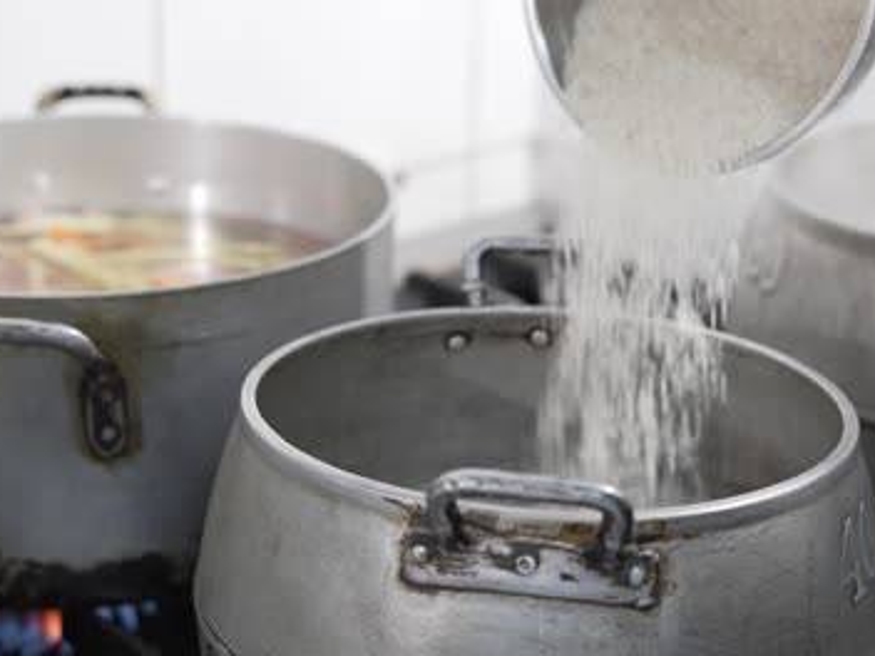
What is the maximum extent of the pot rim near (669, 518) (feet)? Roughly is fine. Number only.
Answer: 1
